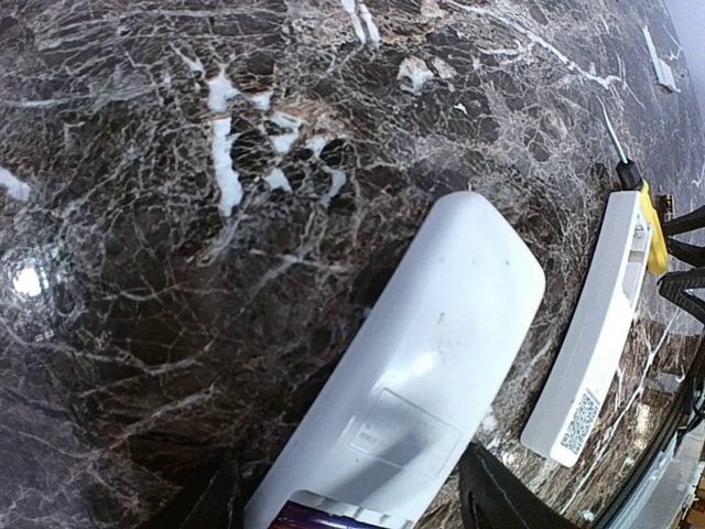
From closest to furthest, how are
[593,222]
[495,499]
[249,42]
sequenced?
1. [495,499]
2. [249,42]
3. [593,222]

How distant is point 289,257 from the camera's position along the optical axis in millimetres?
101

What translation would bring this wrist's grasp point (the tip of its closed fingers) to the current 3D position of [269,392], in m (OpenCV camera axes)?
(-0.023, -0.019, 0.007)

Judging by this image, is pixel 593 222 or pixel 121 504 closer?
pixel 121 504

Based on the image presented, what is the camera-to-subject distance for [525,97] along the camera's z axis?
0.145 meters

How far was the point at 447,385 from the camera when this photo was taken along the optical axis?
10.4 centimetres

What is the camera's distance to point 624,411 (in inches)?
8.36

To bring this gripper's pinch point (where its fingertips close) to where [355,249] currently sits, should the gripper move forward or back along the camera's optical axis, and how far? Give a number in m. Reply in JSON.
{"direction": "forward", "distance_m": 0.017}

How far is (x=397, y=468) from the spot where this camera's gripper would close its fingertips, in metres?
0.015

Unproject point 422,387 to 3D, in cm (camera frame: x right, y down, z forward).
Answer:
(2.2, 3.4, 9.9)

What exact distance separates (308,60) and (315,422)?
10.3 centimetres

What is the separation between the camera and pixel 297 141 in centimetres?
10.1

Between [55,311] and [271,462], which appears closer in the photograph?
[55,311]

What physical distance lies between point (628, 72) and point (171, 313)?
337 mm

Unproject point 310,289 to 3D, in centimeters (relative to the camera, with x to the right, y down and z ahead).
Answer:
(-0.9, 0.6, 10.4)

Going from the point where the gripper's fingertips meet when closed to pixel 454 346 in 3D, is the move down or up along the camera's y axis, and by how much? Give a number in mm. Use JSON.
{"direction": "up", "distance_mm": 31}

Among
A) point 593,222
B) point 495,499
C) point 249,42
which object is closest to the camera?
point 495,499

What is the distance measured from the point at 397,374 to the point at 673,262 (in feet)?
1.065

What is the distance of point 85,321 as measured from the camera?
7.8 cm

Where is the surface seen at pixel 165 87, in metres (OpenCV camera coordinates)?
(-0.047, -0.047, 0.084)

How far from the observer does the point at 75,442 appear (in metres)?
0.076

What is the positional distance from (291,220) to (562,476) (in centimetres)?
21.5

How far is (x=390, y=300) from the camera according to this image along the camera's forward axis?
0.099 meters

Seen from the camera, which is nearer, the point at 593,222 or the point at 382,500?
the point at 382,500

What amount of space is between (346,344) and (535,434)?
0.104m

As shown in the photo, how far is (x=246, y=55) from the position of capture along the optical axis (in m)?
0.093

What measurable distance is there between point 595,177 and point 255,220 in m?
0.183
